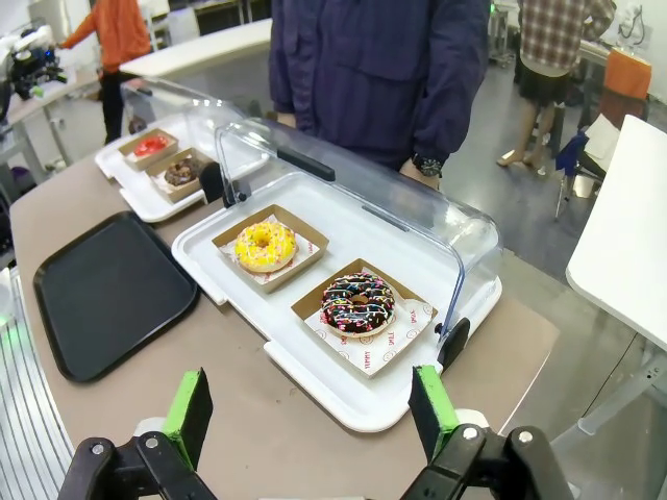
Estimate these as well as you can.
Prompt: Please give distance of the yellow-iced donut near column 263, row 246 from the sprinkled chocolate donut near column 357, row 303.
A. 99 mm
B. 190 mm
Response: B.

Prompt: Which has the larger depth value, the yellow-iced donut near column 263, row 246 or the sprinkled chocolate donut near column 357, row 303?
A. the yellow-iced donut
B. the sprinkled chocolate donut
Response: A.

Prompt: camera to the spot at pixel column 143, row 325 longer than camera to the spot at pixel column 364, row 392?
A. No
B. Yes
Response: B.

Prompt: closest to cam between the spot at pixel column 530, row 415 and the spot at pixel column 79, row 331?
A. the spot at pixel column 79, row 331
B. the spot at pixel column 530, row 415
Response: A.

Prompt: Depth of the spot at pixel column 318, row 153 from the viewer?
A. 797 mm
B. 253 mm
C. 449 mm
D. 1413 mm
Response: C.

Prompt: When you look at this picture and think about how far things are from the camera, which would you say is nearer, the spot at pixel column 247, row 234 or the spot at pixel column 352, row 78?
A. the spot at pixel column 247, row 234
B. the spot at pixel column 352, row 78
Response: A.

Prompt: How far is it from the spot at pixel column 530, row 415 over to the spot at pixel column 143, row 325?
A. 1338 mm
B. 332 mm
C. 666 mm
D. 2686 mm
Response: A.

